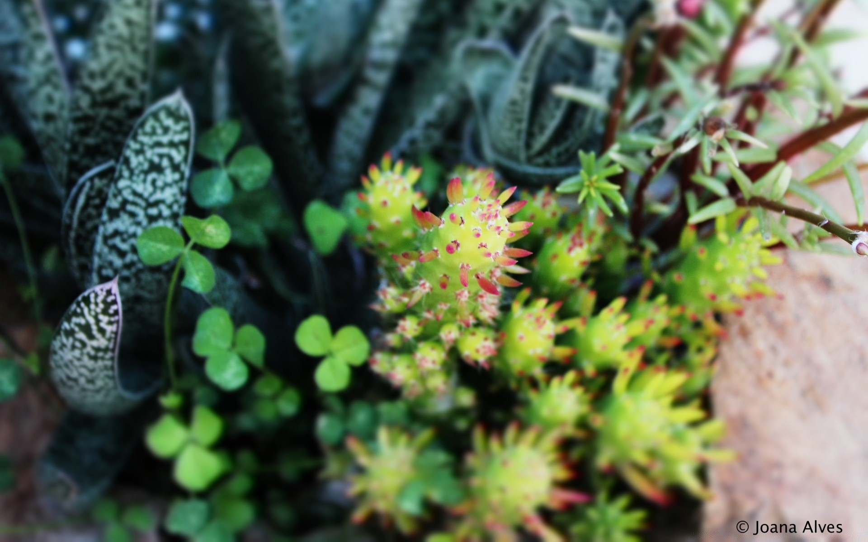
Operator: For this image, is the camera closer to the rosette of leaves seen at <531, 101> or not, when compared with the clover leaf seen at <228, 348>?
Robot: No
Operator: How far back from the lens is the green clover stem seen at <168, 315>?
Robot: Approx. 25.2 centimetres
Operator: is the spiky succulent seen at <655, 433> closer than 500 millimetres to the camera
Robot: Yes
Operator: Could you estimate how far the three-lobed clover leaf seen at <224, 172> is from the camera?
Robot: Approx. 26.1 centimetres
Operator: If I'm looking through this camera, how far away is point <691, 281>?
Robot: Approx. 25.5 centimetres
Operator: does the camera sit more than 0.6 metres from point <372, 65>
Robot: No
